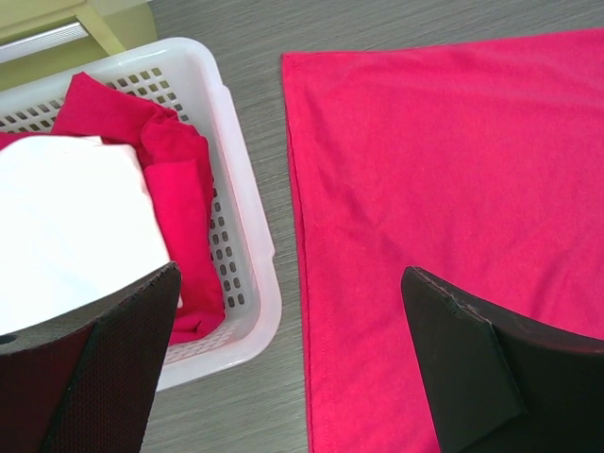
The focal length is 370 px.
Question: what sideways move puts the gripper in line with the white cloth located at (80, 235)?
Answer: 7.0 inches to the left

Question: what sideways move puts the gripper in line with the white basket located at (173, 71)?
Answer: 4.2 inches to the left

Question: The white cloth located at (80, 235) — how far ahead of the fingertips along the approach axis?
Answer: 4.3 inches

